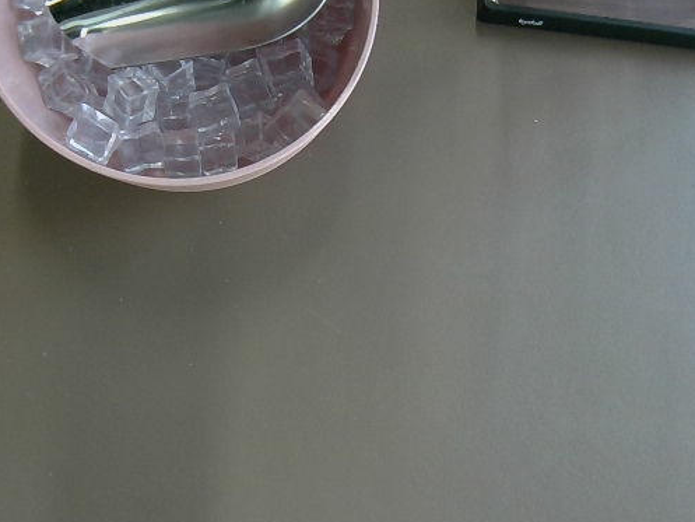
In camera coordinates, pixel (72, 39) has a depth of 33.4 centimetres.
In terms of distance to the camera, between pixel (568, 286) and pixel (225, 142) the larger belongs to pixel (568, 286).
Relative to the camera, pixel (638, 70) sits at a depth of 44.6 centimetres.
The depth of pixel (237, 23) is 32.5 centimetres.
The estimated distance from pixel (225, 142) to pixel (255, 102) is 2.7 centimetres.
